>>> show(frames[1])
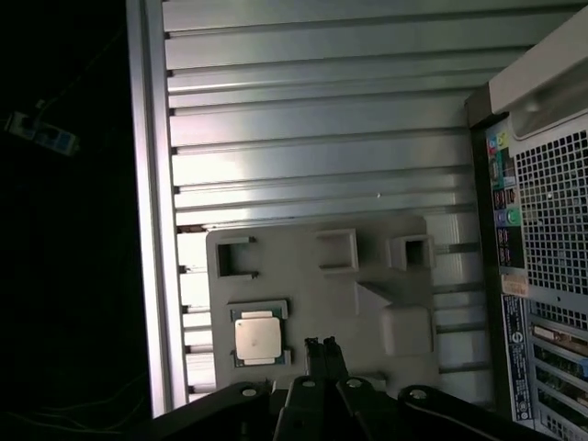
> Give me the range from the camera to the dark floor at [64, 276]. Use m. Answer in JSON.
{"estimate_m": 1.158}
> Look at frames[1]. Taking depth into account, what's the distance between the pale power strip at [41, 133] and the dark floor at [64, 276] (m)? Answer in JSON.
{"estimate_m": 0.466}
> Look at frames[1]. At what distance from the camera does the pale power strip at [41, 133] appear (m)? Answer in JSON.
{"estimate_m": 1.162}
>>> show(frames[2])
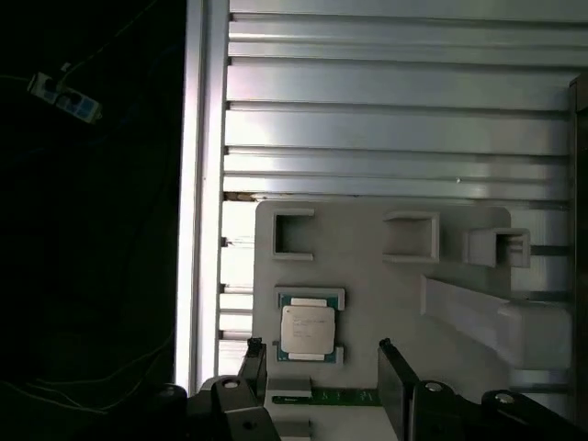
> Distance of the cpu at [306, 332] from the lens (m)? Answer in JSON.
{"estimate_m": 0.290}
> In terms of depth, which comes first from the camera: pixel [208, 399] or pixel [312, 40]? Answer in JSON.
{"estimate": "pixel [208, 399]"}
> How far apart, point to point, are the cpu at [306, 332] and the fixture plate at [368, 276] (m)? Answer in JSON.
{"estimate_m": 0.068}
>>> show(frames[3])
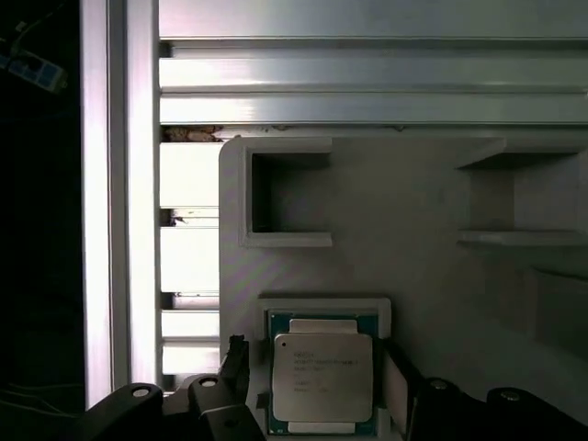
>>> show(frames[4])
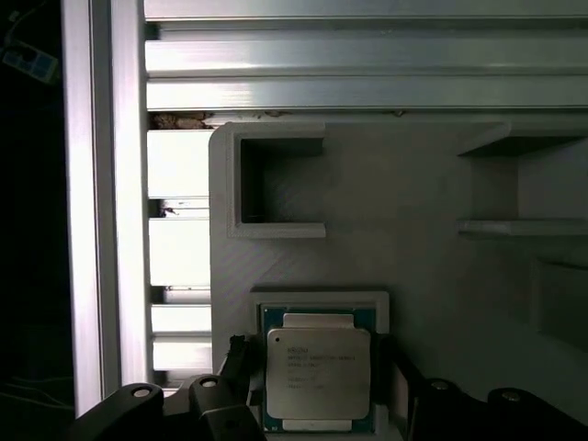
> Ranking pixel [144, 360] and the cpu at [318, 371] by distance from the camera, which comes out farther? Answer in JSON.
{"estimate": "pixel [144, 360]"}
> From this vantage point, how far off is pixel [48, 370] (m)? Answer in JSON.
{"estimate_m": 1.003}
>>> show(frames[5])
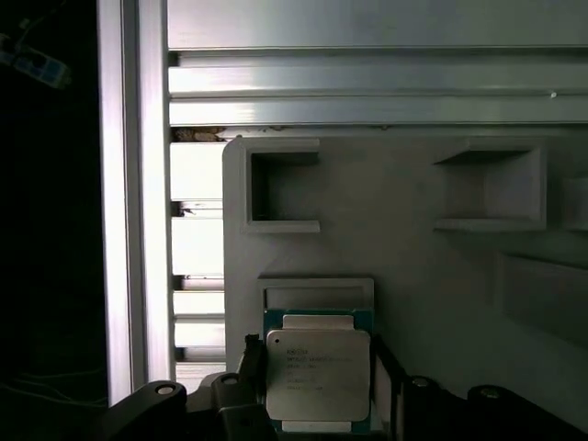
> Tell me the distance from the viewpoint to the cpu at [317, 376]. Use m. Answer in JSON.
{"estimate_m": 0.147}
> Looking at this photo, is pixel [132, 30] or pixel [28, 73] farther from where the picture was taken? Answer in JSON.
{"estimate": "pixel [28, 73]"}
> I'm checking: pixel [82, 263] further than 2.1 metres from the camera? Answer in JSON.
{"estimate": false}
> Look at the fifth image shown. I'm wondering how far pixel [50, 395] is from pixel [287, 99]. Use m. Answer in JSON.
{"estimate_m": 1.235}
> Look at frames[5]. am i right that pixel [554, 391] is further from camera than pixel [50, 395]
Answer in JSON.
{"estimate": false}
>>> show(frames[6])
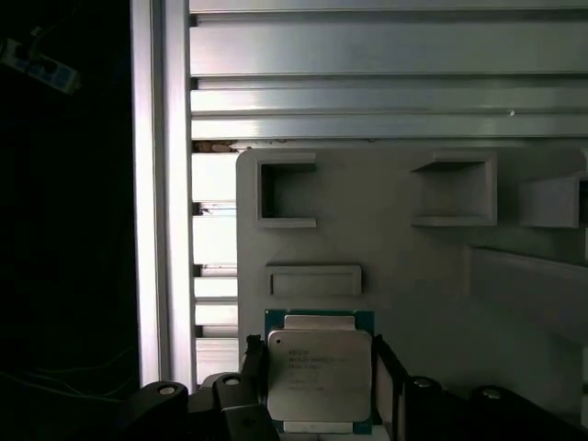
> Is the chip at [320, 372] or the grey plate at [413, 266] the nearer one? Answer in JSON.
{"estimate": "chip"}
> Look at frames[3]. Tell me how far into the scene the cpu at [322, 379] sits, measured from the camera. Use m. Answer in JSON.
{"estimate_m": 0.151}
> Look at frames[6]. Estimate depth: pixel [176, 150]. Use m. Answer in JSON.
{"estimate_m": 0.232}
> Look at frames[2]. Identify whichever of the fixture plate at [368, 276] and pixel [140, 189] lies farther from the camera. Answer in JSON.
{"estimate": "pixel [140, 189]"}
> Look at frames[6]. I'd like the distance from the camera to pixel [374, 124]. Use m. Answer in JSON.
{"estimate_m": 0.229}
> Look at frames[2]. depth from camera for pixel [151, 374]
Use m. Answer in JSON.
{"estimate_m": 1.121}
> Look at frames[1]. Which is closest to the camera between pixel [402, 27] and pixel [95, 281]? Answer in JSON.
{"estimate": "pixel [402, 27]"}
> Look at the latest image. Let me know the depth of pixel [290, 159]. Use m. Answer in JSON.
{"estimate_m": 0.186}
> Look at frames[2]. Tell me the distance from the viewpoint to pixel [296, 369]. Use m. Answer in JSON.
{"estimate_m": 0.301}
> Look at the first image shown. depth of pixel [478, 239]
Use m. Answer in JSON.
{"estimate_m": 0.360}
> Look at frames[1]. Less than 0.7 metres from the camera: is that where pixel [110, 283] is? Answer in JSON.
{"estimate": false}
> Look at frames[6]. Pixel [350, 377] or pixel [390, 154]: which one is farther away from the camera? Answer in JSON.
{"estimate": "pixel [390, 154]"}
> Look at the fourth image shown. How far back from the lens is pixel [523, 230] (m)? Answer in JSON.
{"estimate_m": 0.123}
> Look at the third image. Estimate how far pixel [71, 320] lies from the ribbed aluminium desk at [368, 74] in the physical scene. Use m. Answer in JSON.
{"estimate_m": 1.095}
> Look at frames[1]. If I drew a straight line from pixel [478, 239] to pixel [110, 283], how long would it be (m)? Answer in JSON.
{"estimate_m": 1.123}
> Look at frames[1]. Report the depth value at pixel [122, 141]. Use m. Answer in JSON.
{"estimate_m": 1.168}
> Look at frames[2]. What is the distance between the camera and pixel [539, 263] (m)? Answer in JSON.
{"estimate_m": 0.310}
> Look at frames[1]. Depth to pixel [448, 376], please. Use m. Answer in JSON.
{"estimate_m": 0.356}
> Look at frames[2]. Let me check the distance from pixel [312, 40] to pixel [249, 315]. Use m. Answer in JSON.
{"estimate_m": 0.246}
